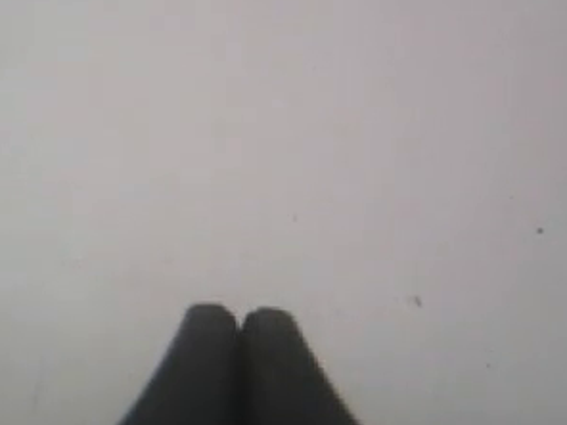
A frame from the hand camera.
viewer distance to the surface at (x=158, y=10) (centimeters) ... 54.3
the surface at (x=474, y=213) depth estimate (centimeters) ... 42.5
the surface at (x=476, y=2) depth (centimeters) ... 59.6
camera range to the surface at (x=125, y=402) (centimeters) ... 32.3
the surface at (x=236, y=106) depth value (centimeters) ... 47.1
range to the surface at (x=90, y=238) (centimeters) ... 38.3
